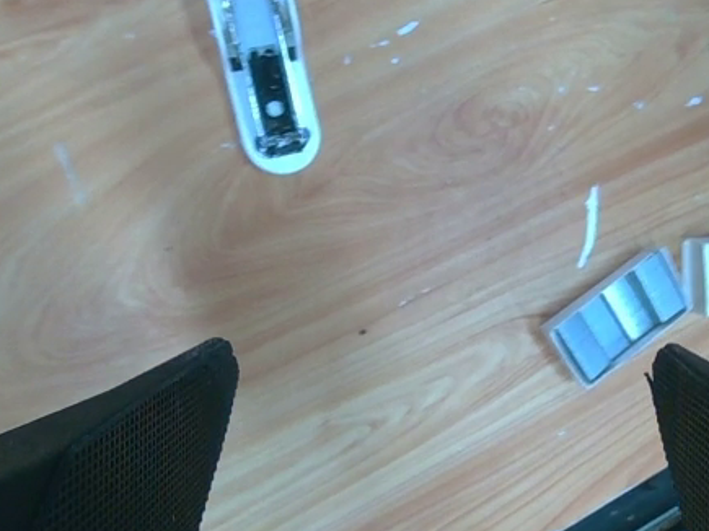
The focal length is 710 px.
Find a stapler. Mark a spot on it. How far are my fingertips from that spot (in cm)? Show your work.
Where the fingertips would meet: pixel (440, 353), depth ≈ 14.9 cm
Stapler: pixel (251, 5), depth ≈ 22.9 cm
Forward = object depth - fingertip depth = 22.9 - 14.9 = 8.0 cm
Right of the fingertips ≈ -6.2 cm
Down from the fingertips ≈ -10.4 cm
Straight-line distance = √(forward² + right² + down²) = √(8.0² + (-6.2)² + (-10.4)²) = 14.5 cm
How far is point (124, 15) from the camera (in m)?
0.243
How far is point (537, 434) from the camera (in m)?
0.289
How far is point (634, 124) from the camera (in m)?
0.292
